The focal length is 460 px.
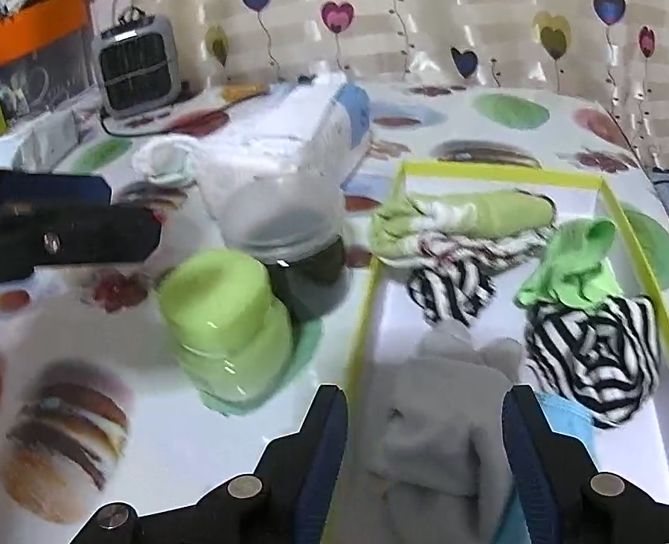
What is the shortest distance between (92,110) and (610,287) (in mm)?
770

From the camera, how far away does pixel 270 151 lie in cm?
28.7

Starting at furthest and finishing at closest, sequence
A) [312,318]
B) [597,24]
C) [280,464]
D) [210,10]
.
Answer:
[210,10] > [597,24] > [312,318] > [280,464]

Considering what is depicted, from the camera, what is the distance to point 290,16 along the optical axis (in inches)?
23.08

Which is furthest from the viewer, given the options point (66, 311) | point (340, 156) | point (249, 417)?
point (340, 156)

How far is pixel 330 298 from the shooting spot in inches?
10.16

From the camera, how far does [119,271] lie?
313mm

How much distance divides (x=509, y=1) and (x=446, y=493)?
0.633 meters

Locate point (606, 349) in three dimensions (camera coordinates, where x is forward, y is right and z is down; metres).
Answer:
(0.180, 0.123, 0.036)

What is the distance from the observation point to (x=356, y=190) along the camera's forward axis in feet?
1.178

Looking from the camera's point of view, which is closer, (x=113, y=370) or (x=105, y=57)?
(x=113, y=370)

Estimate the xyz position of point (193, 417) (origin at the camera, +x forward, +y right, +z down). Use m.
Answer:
(0.217, -0.074, 0.072)

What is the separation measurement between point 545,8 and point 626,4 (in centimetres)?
12.2

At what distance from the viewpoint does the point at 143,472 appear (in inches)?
7.67

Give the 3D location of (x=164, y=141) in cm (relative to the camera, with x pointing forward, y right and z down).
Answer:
(36.6, -14.9, -11.0)

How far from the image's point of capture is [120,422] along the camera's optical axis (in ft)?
0.712

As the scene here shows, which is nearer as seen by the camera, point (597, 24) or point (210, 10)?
point (597, 24)

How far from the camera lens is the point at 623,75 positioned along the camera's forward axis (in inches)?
20.28

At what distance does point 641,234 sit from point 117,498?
0.374 metres

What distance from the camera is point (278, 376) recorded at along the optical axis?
22.1 cm

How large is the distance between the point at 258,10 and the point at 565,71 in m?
0.460

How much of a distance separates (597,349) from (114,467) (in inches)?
9.52
